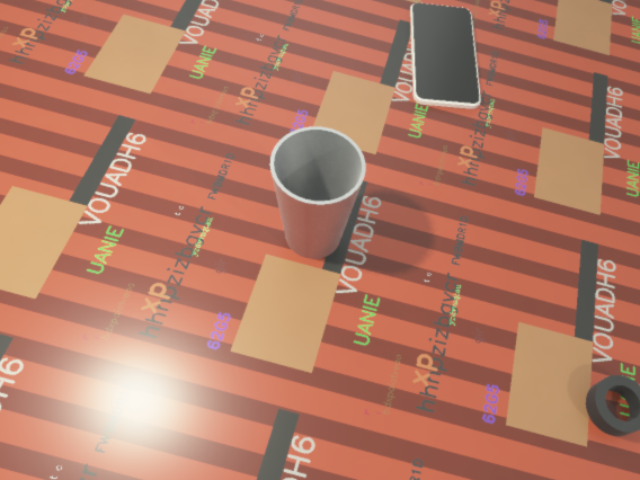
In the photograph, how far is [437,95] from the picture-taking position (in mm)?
660

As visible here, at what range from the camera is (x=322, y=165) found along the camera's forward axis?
1.722 ft

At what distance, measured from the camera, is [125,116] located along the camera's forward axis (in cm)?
63.1

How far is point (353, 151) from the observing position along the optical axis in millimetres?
489

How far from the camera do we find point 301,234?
51.4cm

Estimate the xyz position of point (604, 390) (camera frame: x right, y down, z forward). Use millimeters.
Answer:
(250, 132, 487)

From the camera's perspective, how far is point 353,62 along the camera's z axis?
688 mm

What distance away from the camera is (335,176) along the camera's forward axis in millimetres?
530

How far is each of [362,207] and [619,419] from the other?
30.7 centimetres

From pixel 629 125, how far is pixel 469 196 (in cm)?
23.5

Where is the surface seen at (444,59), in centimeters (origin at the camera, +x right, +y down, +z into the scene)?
(14.7, -21.3, 68.9)

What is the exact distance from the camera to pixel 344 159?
50.6 centimetres

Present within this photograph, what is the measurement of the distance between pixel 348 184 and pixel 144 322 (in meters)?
0.216

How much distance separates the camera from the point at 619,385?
0.492 m

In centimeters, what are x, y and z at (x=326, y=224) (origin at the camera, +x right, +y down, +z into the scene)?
(0.5, -1.3, 49.1)

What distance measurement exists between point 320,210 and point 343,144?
67mm
